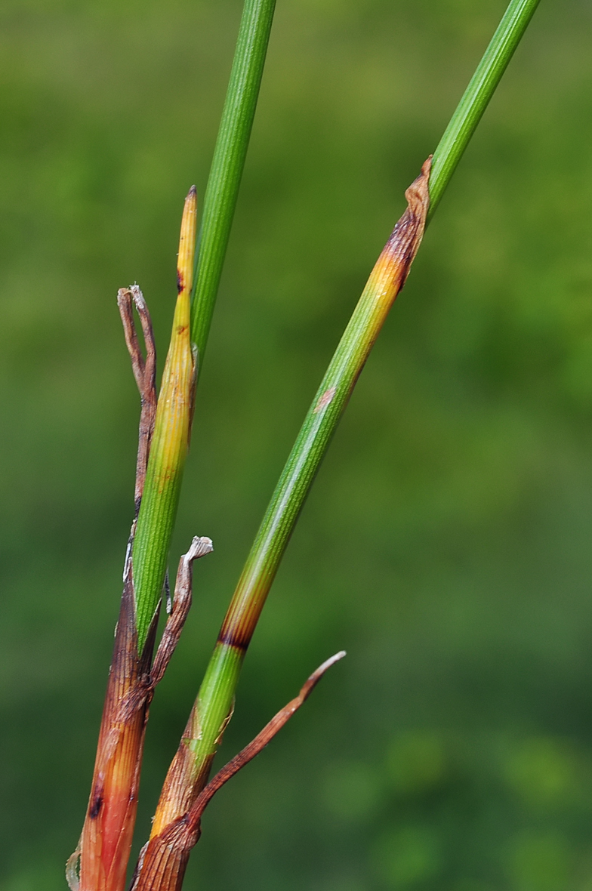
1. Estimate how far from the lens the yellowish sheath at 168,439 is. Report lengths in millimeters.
About 78 mm
